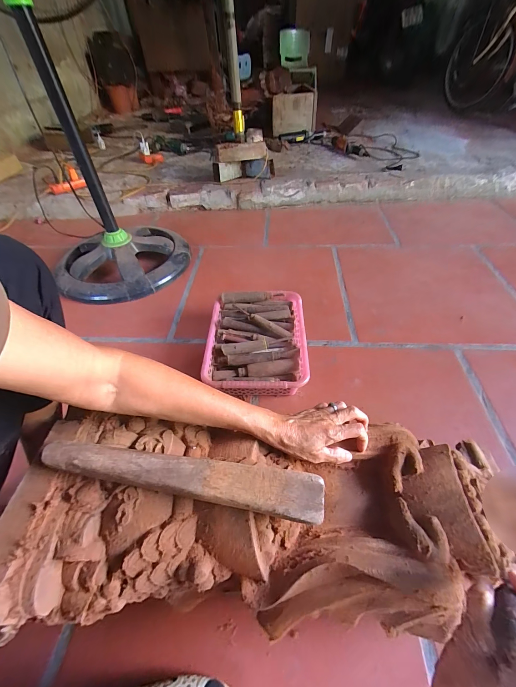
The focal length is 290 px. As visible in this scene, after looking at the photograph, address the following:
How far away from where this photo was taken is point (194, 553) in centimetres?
34.6

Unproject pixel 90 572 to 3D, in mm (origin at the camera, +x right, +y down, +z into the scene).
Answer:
(-192, 263, 330)

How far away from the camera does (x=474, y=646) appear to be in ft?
0.774

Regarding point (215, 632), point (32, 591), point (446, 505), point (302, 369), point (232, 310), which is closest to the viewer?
point (32, 591)

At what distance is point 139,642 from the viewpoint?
1.368ft

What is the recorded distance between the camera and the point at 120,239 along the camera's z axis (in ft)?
3.380

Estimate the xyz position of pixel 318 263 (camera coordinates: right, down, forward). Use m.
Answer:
(0.228, -0.301, 1.081)

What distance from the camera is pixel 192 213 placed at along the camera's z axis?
1.417 metres

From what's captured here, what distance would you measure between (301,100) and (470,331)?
1996 mm

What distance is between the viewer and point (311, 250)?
45.63 inches

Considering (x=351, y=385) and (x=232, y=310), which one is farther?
(x=232, y=310)

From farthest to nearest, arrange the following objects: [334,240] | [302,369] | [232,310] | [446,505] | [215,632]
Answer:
[334,240]
[232,310]
[302,369]
[215,632]
[446,505]

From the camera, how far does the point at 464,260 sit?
102.3 cm

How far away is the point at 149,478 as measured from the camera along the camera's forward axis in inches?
12.96

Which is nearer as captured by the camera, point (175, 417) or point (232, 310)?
point (175, 417)

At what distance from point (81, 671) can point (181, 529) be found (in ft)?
0.894

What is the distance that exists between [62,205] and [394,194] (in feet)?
5.168

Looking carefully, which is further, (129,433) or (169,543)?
(129,433)

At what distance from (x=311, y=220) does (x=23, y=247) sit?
1152 millimetres

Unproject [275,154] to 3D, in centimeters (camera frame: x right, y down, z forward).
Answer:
(11.1, -119.3, 182.0)

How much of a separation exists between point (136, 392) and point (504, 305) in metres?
1.001

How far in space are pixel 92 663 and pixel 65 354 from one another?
0.452m

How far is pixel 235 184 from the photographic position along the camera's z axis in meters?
1.392
